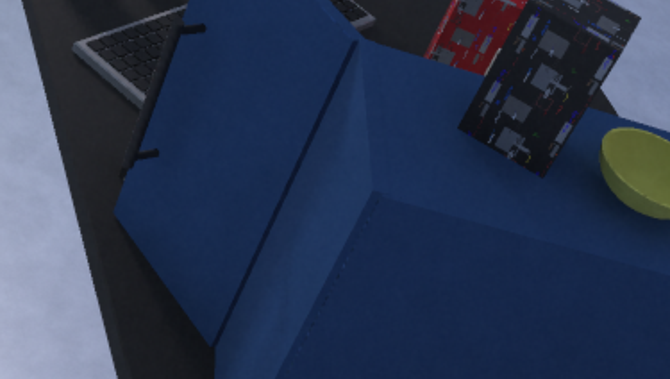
Q: Depth to the spot at pixel (x=533, y=211), please.
A: ~98 cm
Q: What's the range from the camera to the bowl at (x=653, y=174)?
A: ~106 cm
Q: What's the distance to the spot at pixel (x=447, y=124) from the camera position?
A: ~102 cm
Q: The spot at pixel (x=131, y=160) or the box at (x=549, y=72), farther from camera?
A: the spot at pixel (x=131, y=160)
Q: Please compute the straight-line distance between the box at (x=549, y=72) and the spot at pixel (x=560, y=49).
A: ~2 cm
